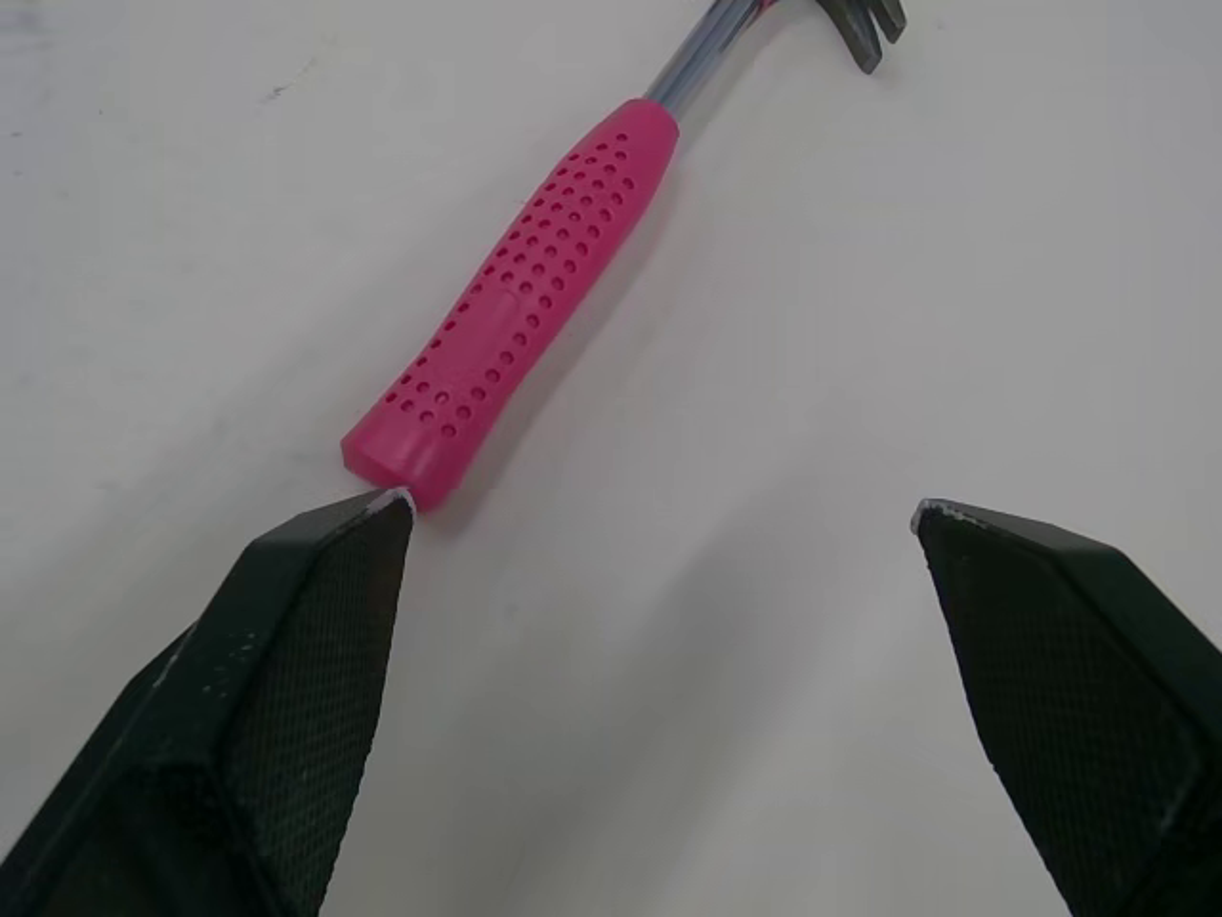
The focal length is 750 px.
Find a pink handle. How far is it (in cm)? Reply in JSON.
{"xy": [417, 438], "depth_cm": 13.5}
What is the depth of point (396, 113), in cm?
16.0
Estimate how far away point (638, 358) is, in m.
0.16
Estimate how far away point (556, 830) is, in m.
0.13
